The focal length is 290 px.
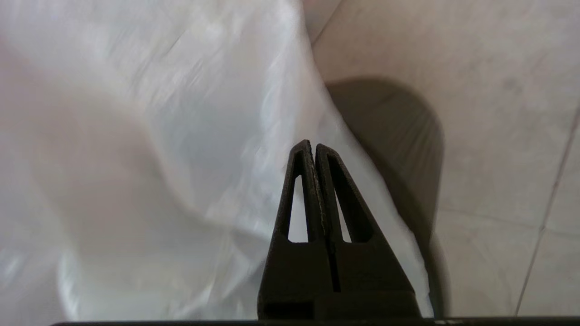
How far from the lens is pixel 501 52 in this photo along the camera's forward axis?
0.921ft

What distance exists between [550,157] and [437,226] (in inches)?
5.86

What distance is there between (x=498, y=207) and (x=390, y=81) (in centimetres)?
19.7

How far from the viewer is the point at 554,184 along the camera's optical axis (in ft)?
0.99

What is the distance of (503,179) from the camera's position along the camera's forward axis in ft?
1.07

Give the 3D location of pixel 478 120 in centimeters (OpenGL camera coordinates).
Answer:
(20.4, 4.9, -31.5)

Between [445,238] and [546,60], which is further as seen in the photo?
[445,238]

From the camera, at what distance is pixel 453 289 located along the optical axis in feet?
1.34

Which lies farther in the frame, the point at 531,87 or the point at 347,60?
the point at 347,60

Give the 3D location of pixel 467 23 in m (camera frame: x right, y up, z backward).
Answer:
(0.175, 0.143, -0.286)

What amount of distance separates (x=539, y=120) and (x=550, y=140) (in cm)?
2.4

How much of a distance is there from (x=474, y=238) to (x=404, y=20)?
282 mm

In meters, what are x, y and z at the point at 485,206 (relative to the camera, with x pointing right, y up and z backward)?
(0.232, -0.050, -0.346)

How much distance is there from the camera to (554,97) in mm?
273

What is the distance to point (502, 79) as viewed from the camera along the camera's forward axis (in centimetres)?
28.9

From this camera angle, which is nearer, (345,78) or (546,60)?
(546,60)

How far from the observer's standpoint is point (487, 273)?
0.38 meters

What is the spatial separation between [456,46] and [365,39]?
0.10 m

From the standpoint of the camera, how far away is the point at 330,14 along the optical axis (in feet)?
1.16

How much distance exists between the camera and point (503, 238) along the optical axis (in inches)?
13.75

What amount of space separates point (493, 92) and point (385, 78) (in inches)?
4.48
